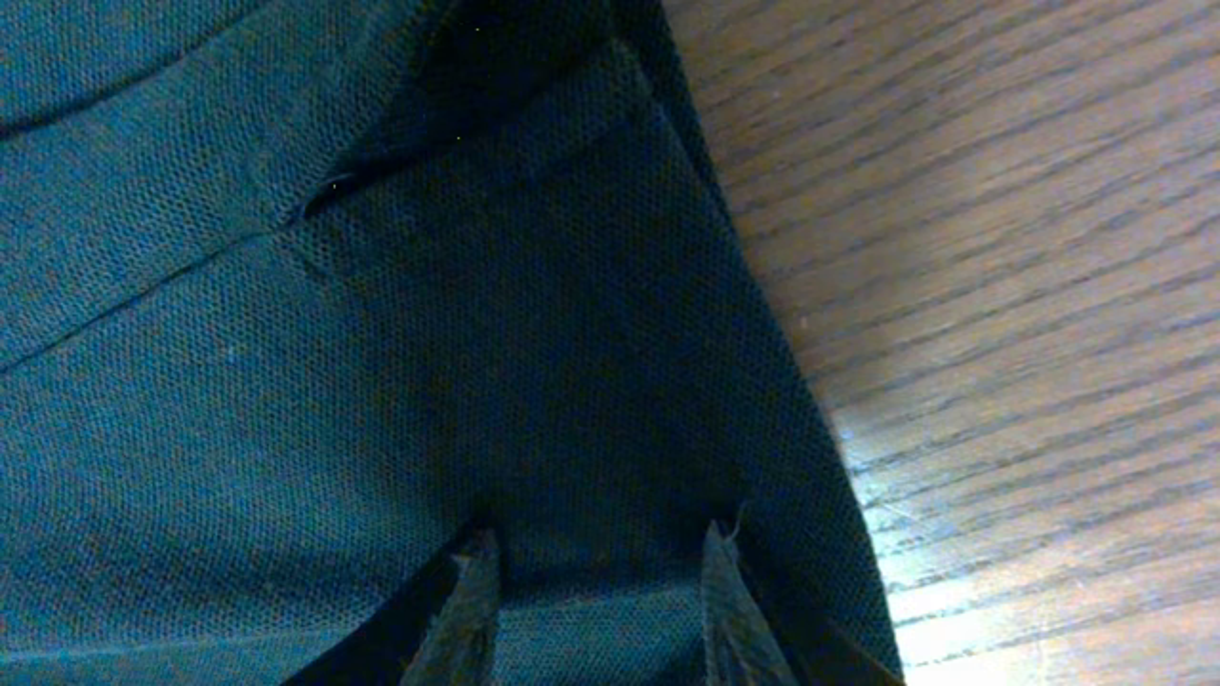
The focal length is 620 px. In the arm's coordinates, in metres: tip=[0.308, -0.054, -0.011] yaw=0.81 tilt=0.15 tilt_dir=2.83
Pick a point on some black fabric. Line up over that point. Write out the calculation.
Black fabric: at (387, 317)
Spot straight below the gripper: (603, 567)
Offset right in the picture ≈ -0.031 m
Offset up in the picture ≈ 0.038 m
Picture right, in the arm's axes = (cos(yaw), sin(yaw)) = (cos(0.81), sin(0.81)) = (0.689, 0.724)
Picture up, in the arm's axes = (-sin(yaw), cos(yaw)) = (-0.724, 0.689)
Move = offset right × picture right + offset up × picture up = -0.031 × (0.689, 0.724) + 0.038 × (-0.724, 0.689) = (-0.049, 0.004) m
Target = tip + move = (0.308, -0.054) + (-0.049, 0.004) = (0.259, -0.050) m
Length of the move = √((-0.049)² + 0.004²) = 0.049 m
Lined up to begin with (within 0.02 m)? 0.049 ≥ 0.02, so no
